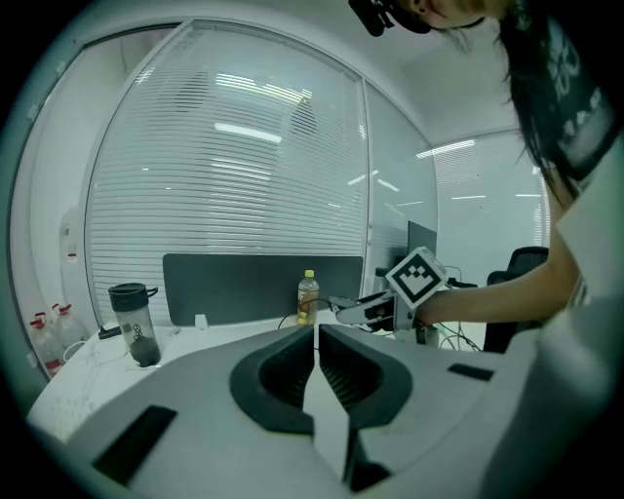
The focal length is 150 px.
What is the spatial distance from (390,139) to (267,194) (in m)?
1.05

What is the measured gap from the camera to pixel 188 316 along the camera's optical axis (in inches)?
14.41

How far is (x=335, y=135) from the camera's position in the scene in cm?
64.6

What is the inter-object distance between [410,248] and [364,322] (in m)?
0.72

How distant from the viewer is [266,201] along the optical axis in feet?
1.70

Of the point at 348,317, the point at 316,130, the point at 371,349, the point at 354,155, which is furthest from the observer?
the point at 354,155

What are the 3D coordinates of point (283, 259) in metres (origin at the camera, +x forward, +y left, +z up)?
(0.517, 0.109, -0.035)

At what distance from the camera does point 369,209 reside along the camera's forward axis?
2.513ft

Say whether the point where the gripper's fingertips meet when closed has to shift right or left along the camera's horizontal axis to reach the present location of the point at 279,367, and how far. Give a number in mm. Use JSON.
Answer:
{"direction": "left", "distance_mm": 25}

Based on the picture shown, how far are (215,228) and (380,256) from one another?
0.86 meters

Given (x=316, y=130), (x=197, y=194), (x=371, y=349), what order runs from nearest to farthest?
(x=371, y=349) < (x=197, y=194) < (x=316, y=130)

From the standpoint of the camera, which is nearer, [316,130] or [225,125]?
[225,125]

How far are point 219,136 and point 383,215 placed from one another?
3.021ft

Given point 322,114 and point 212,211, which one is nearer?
point 212,211

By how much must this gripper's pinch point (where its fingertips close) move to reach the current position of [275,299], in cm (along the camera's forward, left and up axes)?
(40.5, 14.9, -13.0)

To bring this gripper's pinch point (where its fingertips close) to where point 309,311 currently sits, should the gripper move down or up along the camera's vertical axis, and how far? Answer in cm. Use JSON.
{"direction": "down", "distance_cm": 16.1}

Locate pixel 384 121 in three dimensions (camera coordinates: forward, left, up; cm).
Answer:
(85.5, -55.0, 100.0)

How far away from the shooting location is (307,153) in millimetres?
581

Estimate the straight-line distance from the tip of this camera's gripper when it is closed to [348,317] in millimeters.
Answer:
162

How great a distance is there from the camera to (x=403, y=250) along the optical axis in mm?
1005

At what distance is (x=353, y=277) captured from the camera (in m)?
0.70

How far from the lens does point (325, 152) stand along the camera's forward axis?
62.3 centimetres

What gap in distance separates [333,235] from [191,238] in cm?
56.4

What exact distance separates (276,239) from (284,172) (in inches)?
10.54

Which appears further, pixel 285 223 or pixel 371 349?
pixel 285 223

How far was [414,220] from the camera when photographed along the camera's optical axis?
1089mm

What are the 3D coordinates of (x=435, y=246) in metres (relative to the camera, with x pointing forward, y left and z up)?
(1.055, -1.048, 0.033)
